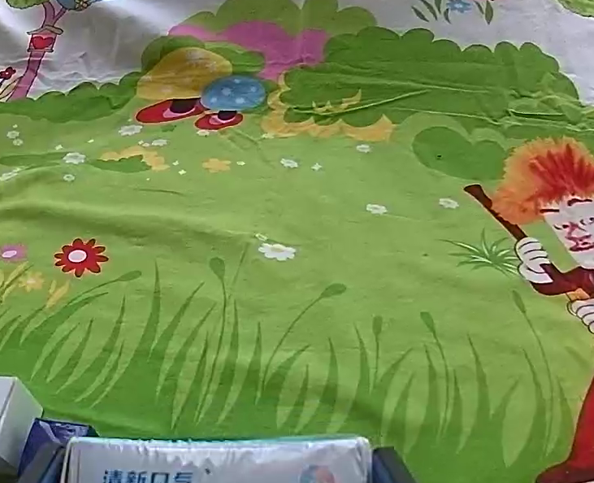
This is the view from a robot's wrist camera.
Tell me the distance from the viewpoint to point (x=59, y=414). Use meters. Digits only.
0.220
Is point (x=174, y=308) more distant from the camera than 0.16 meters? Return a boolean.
True
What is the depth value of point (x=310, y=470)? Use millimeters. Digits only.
102
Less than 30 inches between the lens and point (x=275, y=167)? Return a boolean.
True
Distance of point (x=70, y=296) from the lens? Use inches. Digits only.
10.9
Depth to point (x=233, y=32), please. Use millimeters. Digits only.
444
